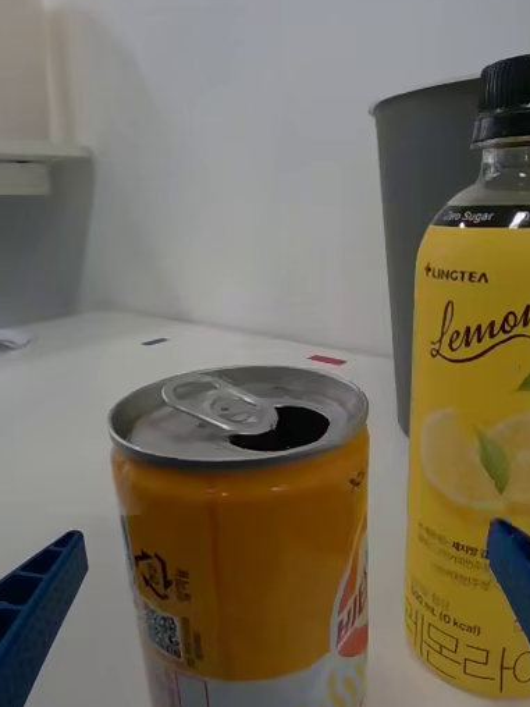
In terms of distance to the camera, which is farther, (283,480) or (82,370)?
(82,370)

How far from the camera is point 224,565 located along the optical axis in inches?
3.61

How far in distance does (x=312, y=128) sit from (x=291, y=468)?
596mm

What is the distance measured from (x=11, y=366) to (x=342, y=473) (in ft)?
2.06

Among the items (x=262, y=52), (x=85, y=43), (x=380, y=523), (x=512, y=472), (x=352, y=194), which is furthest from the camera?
(x=85, y=43)

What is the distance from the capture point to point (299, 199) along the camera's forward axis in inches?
25.75

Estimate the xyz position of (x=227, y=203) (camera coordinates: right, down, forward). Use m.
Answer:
(-0.049, -0.198, 0.737)

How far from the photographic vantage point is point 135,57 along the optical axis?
793mm

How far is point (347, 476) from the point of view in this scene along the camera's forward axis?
0.10m

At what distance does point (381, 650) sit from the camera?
20.9 centimetres

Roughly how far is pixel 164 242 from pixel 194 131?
0.563 feet

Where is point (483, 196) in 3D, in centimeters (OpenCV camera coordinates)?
(6.4, -4.5, 15.8)

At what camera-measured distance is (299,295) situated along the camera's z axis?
68.6 centimetres

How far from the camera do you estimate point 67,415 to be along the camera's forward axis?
48.1cm

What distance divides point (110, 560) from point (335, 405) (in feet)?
0.71

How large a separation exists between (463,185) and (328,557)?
25.6 cm

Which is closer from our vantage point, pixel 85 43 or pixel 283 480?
pixel 283 480

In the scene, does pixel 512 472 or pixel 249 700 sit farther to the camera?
pixel 512 472

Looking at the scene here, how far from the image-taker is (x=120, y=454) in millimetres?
99

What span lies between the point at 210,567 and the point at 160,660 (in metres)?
0.03

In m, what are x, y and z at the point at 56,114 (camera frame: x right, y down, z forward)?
(-0.344, -0.394, 0.932)

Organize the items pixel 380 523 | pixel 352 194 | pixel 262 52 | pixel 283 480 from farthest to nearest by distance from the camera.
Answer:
1. pixel 262 52
2. pixel 352 194
3. pixel 380 523
4. pixel 283 480

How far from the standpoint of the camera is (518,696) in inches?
7.09
